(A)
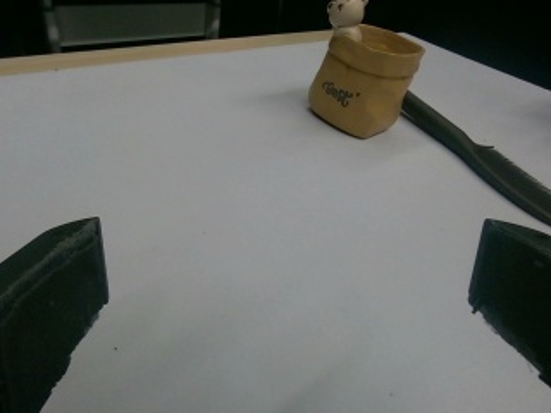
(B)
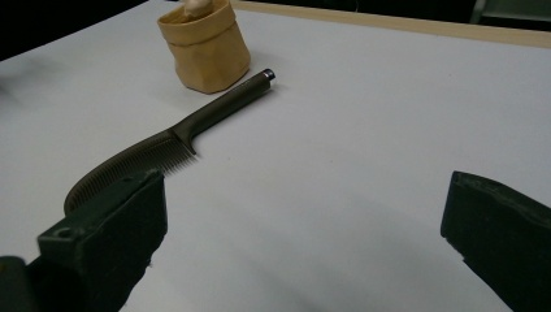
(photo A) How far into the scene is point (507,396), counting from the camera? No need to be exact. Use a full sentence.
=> The camera is separated from point (507,396) by 18 cm.
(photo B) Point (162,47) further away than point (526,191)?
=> Yes.
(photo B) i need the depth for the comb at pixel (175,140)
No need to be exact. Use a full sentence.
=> Seen from the camera, the comb at pixel (175,140) lies at a depth of 25 cm.
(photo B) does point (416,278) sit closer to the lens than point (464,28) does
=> Yes.
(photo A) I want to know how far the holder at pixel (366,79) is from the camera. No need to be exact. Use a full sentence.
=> The holder at pixel (366,79) lies at roughly 31 cm from the camera.
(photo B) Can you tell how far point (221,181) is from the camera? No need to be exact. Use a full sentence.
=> The distance from the camera to point (221,181) is 22 cm.
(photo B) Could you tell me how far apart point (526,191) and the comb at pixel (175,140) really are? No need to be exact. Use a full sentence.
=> The distance of point (526,191) from the comb at pixel (175,140) is about 26 cm.
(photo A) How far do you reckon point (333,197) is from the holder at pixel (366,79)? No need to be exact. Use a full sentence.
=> The distance separating point (333,197) and the holder at pixel (366,79) is roughly 11 cm.
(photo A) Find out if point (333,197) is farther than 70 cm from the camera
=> No.
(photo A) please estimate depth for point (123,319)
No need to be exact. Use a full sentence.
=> The distance from the camera to point (123,319) is 17 cm.
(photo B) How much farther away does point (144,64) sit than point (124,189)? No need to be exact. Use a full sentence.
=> Taking point (124,189) as the reference, point (144,64) is farther away by 33 cm.
